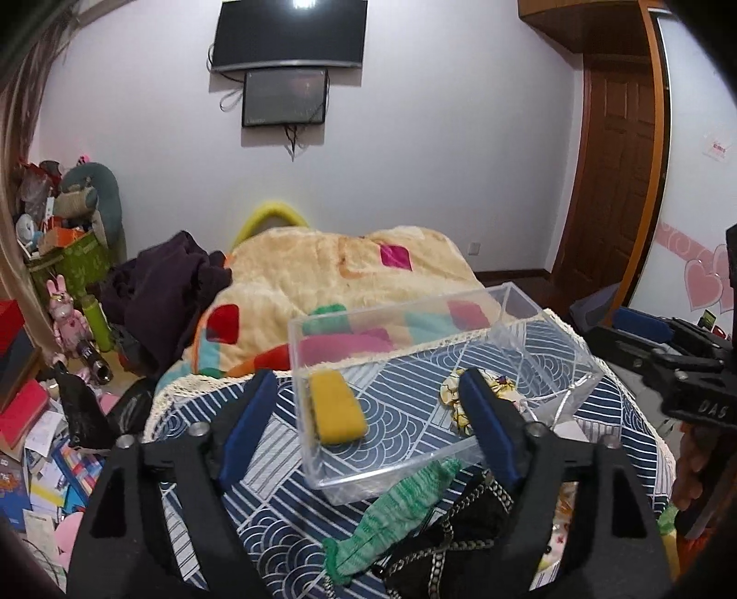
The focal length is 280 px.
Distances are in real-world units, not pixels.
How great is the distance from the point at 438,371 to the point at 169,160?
4.926 ft

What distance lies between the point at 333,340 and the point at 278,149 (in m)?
1.257

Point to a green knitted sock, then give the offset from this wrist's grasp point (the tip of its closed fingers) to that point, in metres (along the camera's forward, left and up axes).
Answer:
[395, 507], offset (0.001, -0.016, -0.086)

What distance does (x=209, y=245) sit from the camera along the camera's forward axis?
132.2cm

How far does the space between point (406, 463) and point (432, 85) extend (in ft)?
5.430

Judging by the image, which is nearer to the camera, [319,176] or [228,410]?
[228,410]

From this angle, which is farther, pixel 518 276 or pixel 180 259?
pixel 518 276

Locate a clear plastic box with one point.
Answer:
(544,317)

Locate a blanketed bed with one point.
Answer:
(322,276)

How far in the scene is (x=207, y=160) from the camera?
1101 millimetres

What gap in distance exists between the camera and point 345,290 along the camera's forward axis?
0.619 m

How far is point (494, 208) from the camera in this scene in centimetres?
169.3

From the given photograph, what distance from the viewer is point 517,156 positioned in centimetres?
153.1

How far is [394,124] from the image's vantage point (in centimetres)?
126.9

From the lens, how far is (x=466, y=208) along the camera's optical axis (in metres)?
1.640

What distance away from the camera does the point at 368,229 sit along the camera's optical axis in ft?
5.078

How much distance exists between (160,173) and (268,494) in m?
1.515

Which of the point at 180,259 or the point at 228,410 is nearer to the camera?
the point at 228,410

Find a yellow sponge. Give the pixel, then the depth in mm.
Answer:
(337, 408), 221 mm

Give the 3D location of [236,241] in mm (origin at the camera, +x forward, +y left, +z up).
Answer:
(1344, 692, 295)

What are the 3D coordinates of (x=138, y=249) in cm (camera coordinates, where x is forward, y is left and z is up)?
(117.3, 128.2, 26.9)
